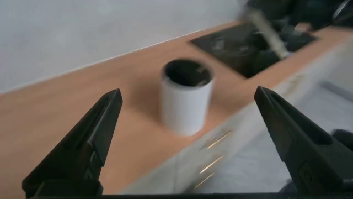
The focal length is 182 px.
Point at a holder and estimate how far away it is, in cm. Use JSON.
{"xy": [186, 110], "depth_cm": 48.9}
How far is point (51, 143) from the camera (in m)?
0.542
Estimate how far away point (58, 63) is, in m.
0.765
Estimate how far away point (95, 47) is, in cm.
82.0
